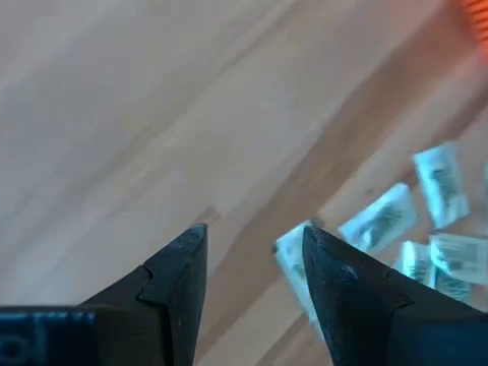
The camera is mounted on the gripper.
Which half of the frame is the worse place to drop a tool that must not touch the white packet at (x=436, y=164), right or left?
Right.
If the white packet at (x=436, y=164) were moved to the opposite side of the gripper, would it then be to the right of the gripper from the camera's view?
No.
